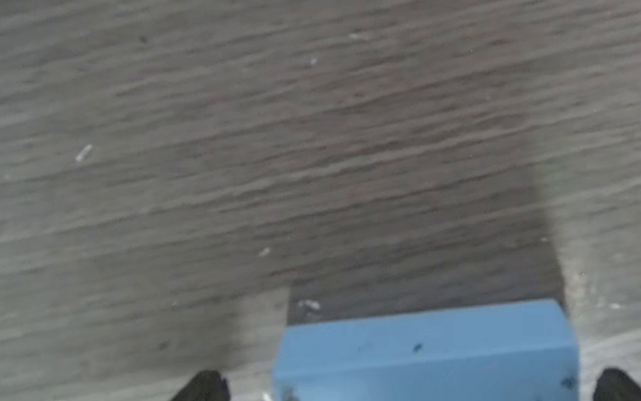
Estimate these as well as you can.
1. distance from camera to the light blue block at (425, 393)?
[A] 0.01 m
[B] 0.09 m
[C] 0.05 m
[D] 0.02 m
B
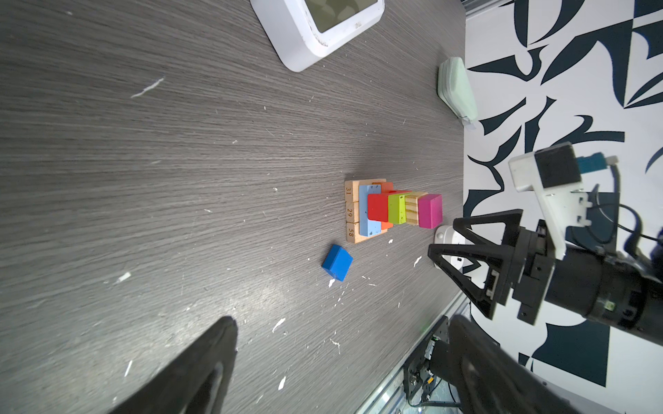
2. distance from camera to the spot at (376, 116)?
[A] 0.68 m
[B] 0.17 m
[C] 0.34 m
C
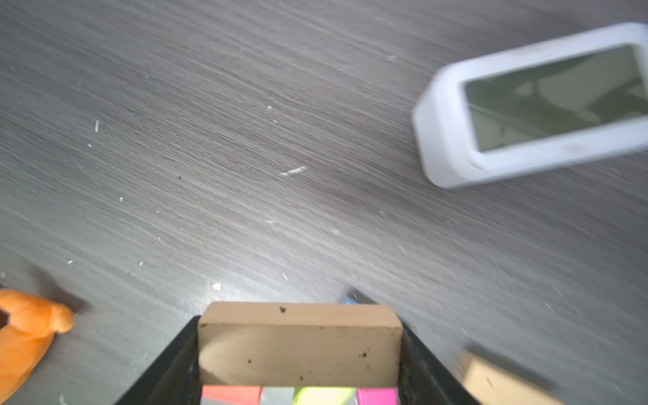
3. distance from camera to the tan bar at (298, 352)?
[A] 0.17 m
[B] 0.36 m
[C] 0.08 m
C
